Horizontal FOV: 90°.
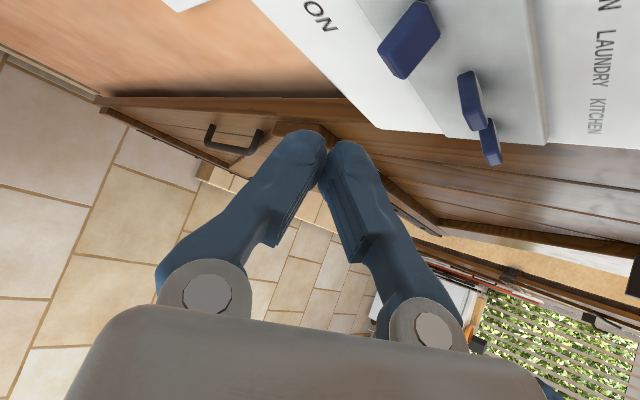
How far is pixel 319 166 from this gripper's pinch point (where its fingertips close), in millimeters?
13

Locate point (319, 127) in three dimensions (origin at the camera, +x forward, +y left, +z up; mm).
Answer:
(397, 1, 90)

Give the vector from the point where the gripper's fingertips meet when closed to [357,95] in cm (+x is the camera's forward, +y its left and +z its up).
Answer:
(10.6, -2.6, 5.8)

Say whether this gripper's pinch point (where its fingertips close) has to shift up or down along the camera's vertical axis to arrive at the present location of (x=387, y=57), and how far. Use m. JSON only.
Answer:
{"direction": "up", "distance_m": 0.038}

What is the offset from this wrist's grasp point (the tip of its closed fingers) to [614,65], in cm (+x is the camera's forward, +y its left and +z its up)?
(0.1, -11.2, 3.6)

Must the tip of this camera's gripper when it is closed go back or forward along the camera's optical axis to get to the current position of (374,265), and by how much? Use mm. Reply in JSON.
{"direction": "back", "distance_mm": 27}

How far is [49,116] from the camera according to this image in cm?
111.9

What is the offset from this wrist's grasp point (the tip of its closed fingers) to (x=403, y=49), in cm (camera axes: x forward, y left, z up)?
(-0.1, -3.1, 4.1)

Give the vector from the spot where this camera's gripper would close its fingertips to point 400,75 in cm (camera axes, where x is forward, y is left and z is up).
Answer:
(0.7, -3.2, 3.4)

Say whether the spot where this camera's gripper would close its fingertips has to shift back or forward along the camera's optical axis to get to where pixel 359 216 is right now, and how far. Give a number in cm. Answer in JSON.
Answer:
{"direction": "back", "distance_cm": 2.8}

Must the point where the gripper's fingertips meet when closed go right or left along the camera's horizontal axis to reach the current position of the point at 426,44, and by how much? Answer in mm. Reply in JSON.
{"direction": "right", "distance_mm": 41}

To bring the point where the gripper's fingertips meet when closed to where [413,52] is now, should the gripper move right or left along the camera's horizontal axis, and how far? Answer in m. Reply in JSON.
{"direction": "right", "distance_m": 0.035}

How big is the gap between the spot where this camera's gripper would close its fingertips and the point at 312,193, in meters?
1.882

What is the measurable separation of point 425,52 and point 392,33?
17mm

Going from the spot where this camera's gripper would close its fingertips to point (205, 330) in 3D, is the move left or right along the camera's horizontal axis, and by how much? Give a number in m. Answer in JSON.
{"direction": "left", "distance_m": 0.017}

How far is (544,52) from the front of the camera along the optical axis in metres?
0.129

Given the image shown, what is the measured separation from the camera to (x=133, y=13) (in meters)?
0.430

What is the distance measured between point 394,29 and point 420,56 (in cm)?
1.6

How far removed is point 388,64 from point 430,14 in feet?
0.072

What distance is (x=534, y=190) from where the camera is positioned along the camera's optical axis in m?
0.354
